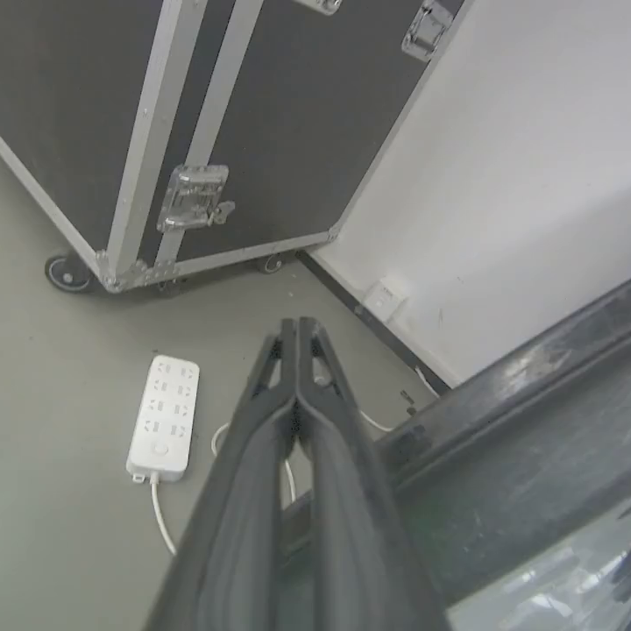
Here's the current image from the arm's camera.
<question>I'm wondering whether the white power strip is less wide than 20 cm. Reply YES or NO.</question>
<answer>YES</answer>
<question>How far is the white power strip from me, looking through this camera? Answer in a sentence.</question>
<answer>Seen from the camera, the white power strip lies at a depth of 77 cm.</answer>
